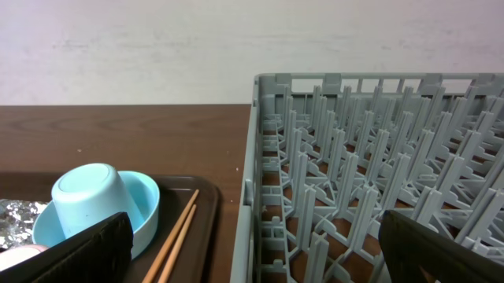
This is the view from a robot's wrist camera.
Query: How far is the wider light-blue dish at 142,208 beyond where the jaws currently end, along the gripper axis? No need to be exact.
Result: 17 cm
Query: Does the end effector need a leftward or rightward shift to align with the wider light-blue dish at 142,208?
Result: Left
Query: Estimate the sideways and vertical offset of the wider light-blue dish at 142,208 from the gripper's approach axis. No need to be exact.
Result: 13 cm to the left; 13 cm down
